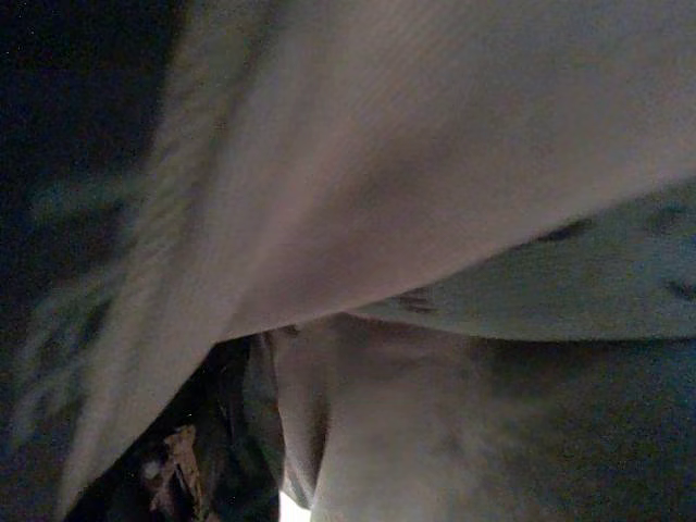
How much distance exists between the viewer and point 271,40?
8.3 centimetres
